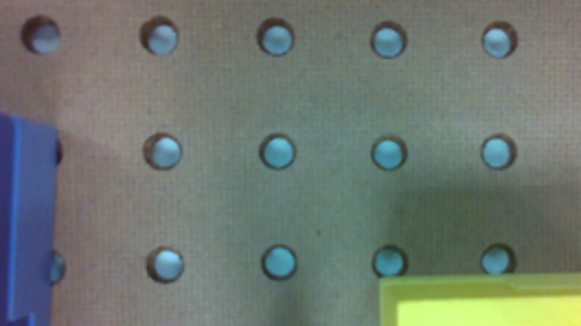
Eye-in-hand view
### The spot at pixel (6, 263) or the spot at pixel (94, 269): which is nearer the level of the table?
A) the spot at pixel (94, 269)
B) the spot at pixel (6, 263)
A

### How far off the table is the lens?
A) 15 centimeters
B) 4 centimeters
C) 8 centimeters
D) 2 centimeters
A

